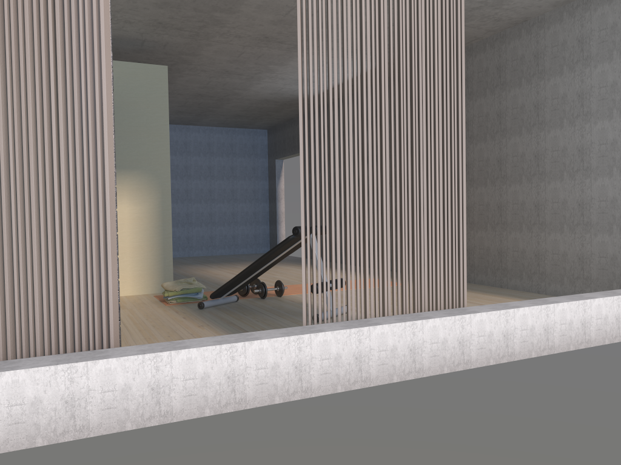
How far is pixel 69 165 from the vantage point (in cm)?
232

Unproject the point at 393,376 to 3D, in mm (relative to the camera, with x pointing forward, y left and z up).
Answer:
(2813, -436, -753)

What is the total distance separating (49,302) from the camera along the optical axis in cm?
231

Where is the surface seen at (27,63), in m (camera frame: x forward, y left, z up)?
(2.24, 1.18, 0.70)

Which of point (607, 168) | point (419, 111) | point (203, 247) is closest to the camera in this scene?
point (419, 111)

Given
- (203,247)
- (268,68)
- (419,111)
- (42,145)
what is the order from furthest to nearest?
(203,247) > (268,68) > (419,111) > (42,145)

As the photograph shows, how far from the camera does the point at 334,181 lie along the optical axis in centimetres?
926

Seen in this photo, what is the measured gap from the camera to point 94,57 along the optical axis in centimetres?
235

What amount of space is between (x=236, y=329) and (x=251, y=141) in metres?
8.43

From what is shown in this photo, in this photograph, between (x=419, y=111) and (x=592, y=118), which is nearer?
(x=419, y=111)

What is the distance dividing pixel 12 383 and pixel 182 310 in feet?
9.13

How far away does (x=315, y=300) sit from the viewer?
284cm

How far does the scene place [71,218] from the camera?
2.32 m

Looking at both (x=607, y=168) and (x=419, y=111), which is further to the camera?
(x=607, y=168)

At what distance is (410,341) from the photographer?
2.85 m

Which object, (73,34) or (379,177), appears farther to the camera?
(379,177)

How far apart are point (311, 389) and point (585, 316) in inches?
77.0

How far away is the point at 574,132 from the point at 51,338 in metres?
4.67

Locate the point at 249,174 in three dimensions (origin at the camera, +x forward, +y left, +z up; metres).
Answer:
(11.89, 1.35, 1.29)

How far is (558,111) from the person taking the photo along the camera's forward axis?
5147mm

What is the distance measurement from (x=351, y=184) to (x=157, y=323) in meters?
2.18

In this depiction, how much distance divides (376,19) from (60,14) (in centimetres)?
160

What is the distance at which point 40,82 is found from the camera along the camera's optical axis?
7.45 ft
